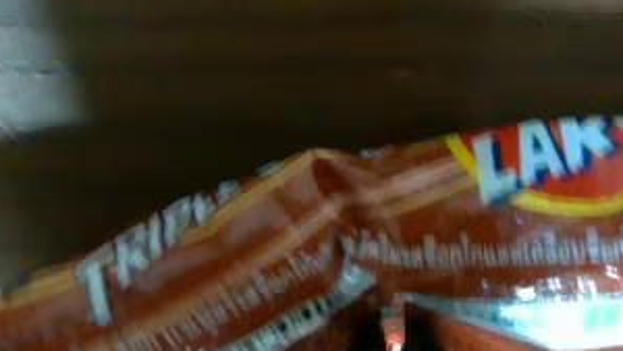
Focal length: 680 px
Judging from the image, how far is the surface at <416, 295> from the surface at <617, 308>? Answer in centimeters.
3.0

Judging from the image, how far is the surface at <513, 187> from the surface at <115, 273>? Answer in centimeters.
5.7

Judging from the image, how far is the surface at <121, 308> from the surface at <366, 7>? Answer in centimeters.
5.4

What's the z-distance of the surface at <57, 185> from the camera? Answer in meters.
0.087

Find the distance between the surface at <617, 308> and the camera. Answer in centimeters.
9.6

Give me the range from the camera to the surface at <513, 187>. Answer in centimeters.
9.3

